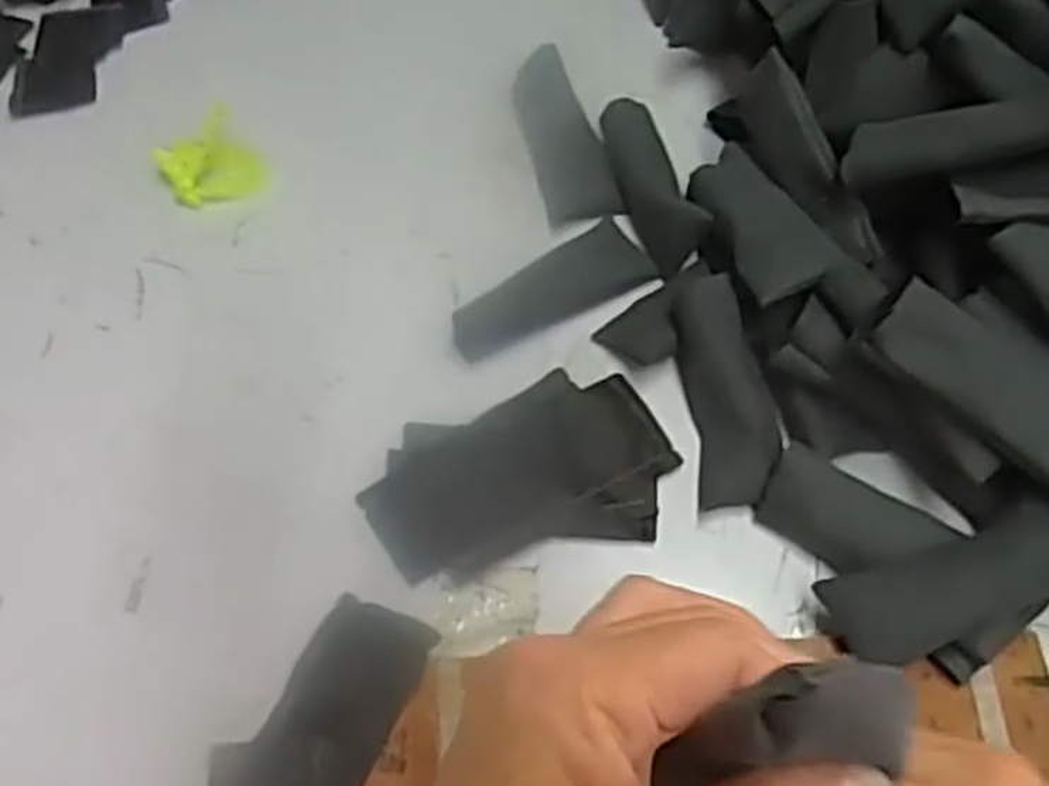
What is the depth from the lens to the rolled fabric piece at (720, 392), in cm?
45.8
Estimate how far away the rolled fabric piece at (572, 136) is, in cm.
55.1
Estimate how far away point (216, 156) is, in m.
0.54
